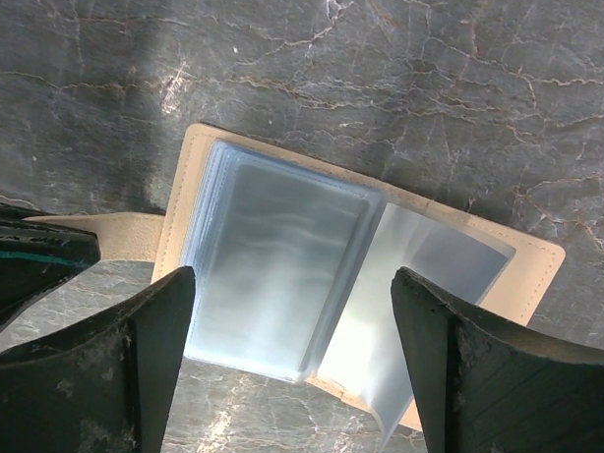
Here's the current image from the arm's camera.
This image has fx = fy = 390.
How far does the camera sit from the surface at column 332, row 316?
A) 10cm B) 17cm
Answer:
B
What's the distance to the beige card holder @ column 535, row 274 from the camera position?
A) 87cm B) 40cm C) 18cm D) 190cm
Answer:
C
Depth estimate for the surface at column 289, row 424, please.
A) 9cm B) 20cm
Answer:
B
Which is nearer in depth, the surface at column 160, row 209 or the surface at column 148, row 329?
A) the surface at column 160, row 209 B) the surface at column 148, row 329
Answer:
B
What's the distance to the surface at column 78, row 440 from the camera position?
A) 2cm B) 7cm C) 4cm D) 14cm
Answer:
B
